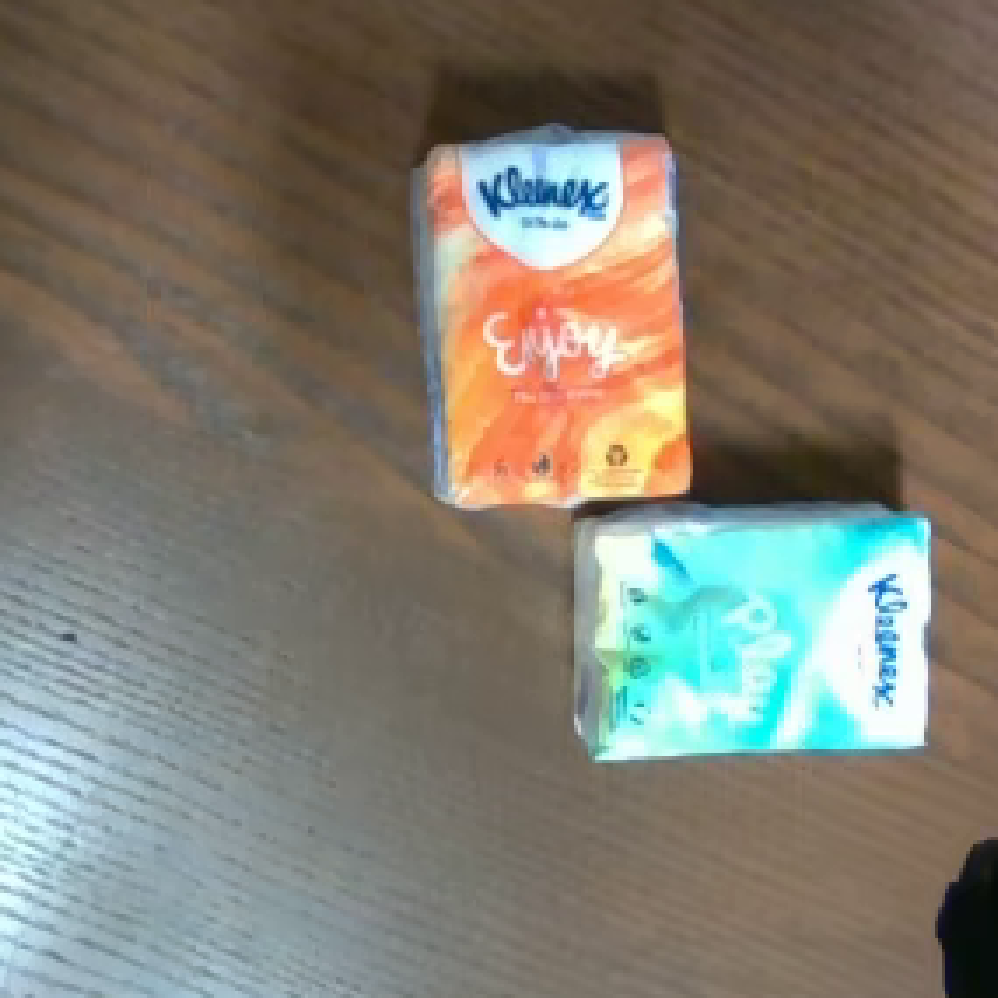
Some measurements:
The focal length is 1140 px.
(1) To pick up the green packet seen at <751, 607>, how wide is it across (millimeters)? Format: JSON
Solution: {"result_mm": 51}
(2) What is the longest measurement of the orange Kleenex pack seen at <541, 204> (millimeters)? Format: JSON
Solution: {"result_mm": 76}
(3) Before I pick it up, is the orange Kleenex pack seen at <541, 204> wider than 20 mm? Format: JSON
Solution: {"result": true}
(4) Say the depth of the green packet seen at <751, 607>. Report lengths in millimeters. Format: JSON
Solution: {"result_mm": 237}
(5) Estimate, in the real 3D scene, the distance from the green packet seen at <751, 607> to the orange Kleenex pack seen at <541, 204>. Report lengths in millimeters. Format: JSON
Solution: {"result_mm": 94}
